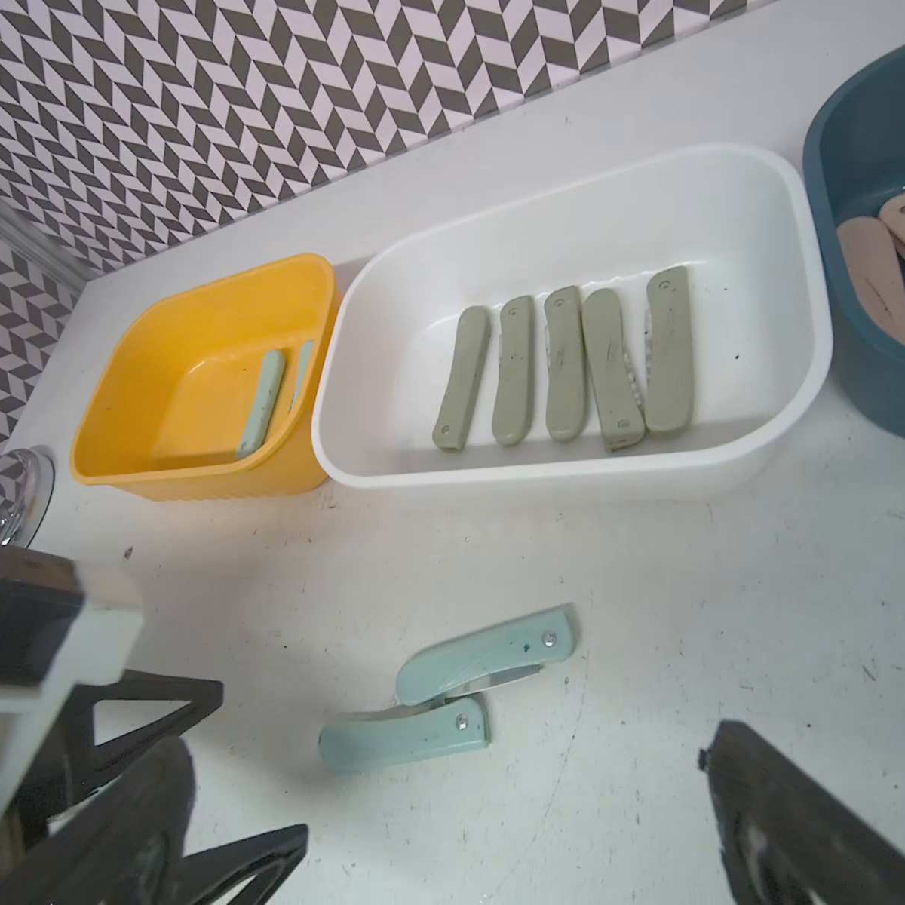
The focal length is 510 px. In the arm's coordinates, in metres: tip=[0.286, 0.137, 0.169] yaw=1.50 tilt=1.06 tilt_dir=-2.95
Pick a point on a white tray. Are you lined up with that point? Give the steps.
White tray: pixel (707, 209)
Going straight down, the gripper lands at: (577, 778)
Gap right in the image ≈ 0.112 m
Gap up in the image ≈ 0.242 m
Image right, in the arm's axes = (cos(yaw), sin(yaw)) = (cos(1.50), sin(1.50)) = (0.071, 0.997)
Image up, in the arm's axes = (-sin(yaw), cos(yaw)) = (-0.997, 0.071)
Move = gap right * image right + gap up * image up = 0.112 * (0.071, 0.997) + 0.242 * (-0.997, 0.071) = (-0.233, 0.129) m
Goal = tip + move = (0.286, 0.137) + (-0.233, 0.129) = (0.053, 0.266) m
Distance to move = sqrt((-0.233)^2 + 0.129^2) = 0.266 m
Lined up (within 0.02 m)? 0.266 >= 0.02, so no
